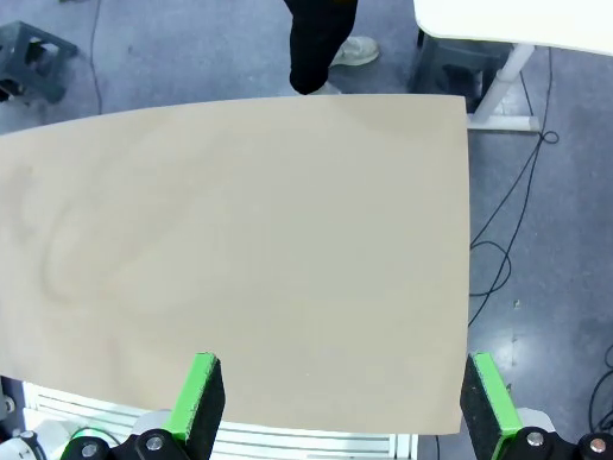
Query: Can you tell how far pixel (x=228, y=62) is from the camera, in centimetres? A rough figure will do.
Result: It's 176 cm away.
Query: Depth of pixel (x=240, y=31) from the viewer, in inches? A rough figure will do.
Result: Roughly 70 in from the viewpoint.
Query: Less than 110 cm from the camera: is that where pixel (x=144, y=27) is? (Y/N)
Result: N.
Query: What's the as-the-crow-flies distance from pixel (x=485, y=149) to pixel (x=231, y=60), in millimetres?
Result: Around 1123 mm.
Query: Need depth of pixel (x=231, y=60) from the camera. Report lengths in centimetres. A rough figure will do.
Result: About 176 cm from the camera.
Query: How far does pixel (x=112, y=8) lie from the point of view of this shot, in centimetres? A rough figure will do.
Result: 192 cm, roughly.
